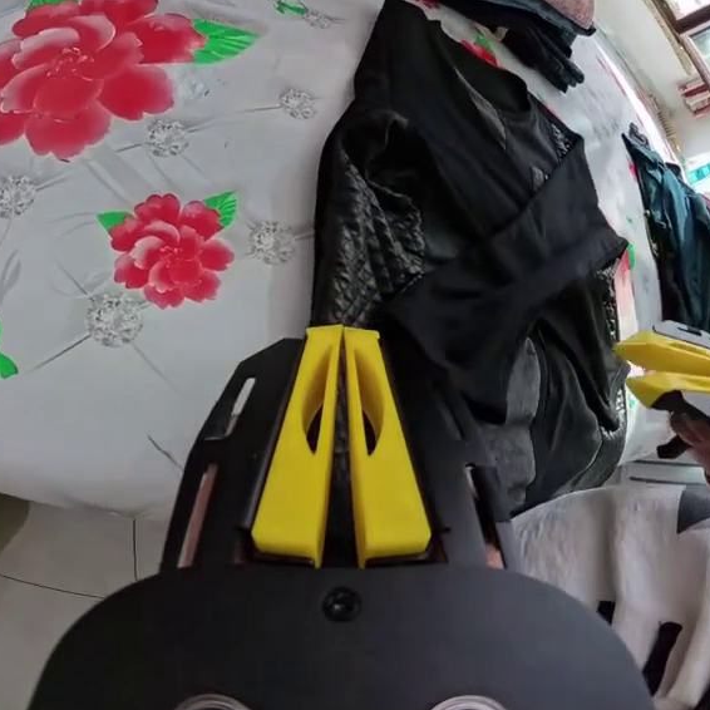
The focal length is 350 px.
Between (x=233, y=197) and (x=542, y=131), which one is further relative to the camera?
(x=542, y=131)

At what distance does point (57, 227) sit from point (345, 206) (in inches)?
7.13

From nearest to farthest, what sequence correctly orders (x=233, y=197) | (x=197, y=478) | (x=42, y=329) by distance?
(x=197, y=478)
(x=42, y=329)
(x=233, y=197)

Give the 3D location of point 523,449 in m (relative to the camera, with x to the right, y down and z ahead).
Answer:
(0.152, 0.087, 0.292)

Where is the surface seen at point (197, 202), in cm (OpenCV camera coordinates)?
(-10.0, -9.6, 19.7)

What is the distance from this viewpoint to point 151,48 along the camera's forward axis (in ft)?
0.578

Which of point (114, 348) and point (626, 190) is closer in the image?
point (114, 348)

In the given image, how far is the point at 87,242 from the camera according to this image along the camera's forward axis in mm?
163

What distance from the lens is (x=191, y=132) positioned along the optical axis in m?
0.195

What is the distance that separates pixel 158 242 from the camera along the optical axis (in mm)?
185

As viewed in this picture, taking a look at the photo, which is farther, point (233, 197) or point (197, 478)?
point (233, 197)

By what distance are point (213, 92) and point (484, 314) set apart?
0.276 meters

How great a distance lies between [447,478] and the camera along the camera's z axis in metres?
0.074

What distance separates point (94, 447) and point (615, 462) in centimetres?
58.9

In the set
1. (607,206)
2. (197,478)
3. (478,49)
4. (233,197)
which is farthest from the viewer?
(607,206)

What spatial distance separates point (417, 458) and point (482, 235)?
270 mm

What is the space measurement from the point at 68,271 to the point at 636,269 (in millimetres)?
816

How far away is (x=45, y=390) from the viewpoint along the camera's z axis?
0.146 metres

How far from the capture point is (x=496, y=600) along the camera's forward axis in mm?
48

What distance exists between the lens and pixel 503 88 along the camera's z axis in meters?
0.374

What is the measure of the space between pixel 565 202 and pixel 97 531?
1.175 metres

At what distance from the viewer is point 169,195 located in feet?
0.620

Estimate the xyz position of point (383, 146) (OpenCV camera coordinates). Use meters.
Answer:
(0.021, -0.148, 0.224)
